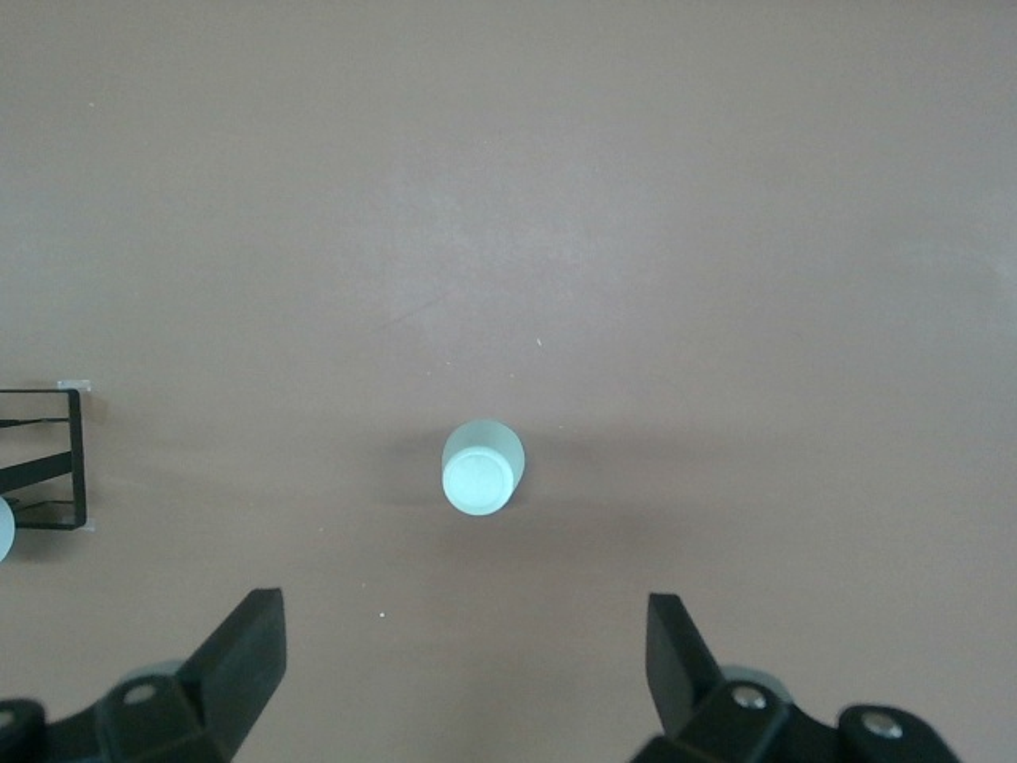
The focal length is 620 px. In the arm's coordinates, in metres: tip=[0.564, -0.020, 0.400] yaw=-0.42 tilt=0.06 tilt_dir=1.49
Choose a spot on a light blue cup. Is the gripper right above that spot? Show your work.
Light blue cup: at (482, 460)
Spot straight below the gripper: (504, 420)
Gap right in the picture ≈ -0.017 m
Gap up in the picture ≈ -0.021 m
Picture right, in the arm's axes = (cos(yaw), sin(yaw)) = (cos(-0.42), sin(-0.42)) = (0.913, -0.408)
Picture up, in the arm's axes = (-sin(yaw), cos(yaw)) = (0.408, 0.913)
Move = gap right * picture right + gap up * picture up = -0.017 * (0.913, -0.408) + (-0.021) * (0.408, 0.913) = (-0.024, -0.012) m
New position = tip + move = (0.564, -0.020) + (-0.024, -0.012) = (0.540, -0.032) m
Distance to move = sqrt((-0.024)^2 + (-0.012)^2) = 0.027 m
Lined up (within 0.02 m)? 0.027 >= 0.02, so no
